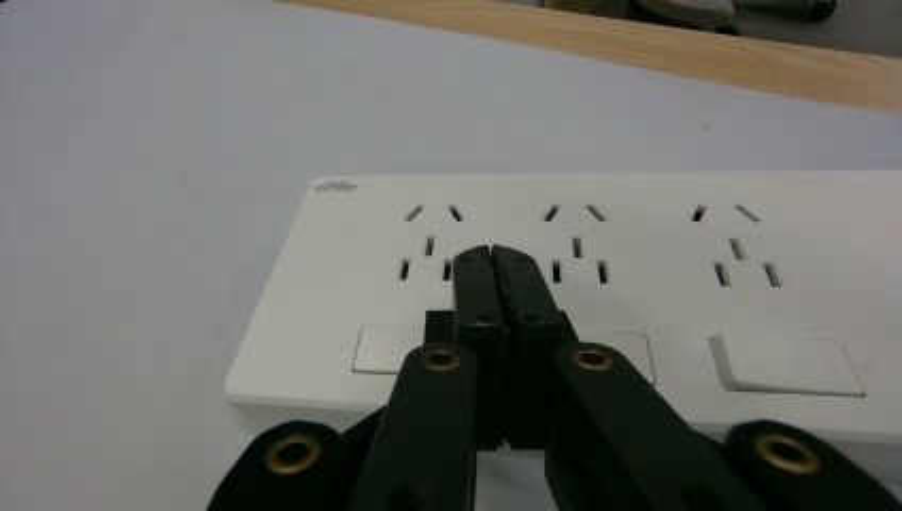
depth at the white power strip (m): 0.119
